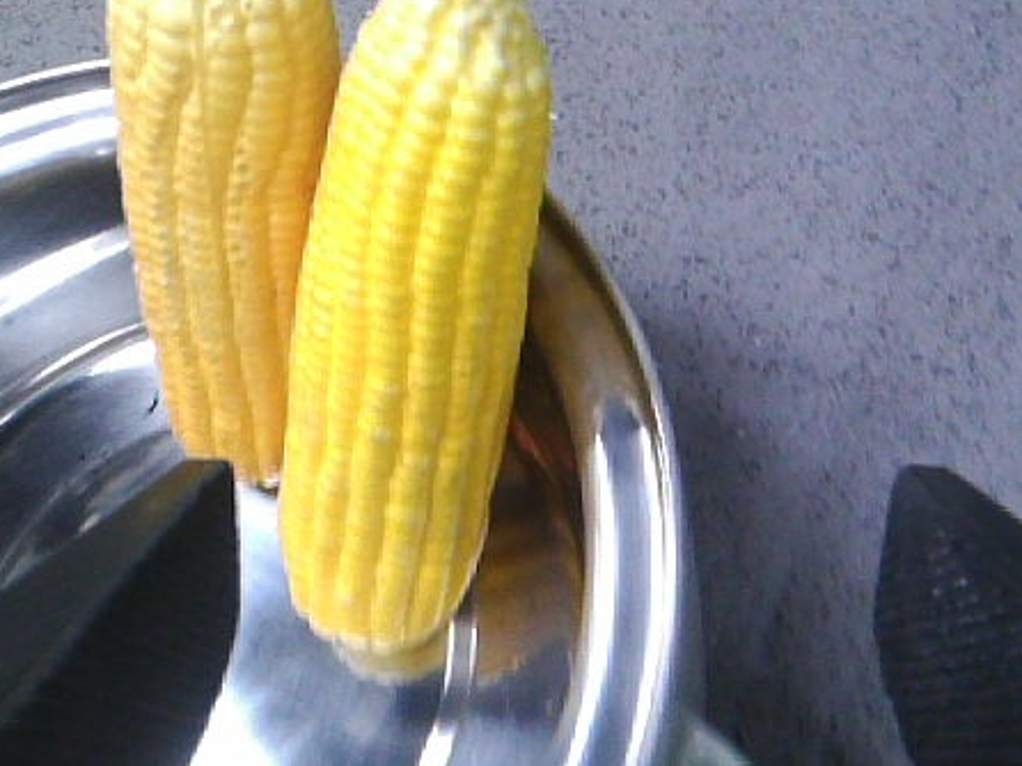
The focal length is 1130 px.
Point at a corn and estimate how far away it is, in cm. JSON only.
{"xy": [425, 219], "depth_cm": 20.8}
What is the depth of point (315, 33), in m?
0.215
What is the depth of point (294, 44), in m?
0.213
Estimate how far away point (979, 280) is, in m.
0.394
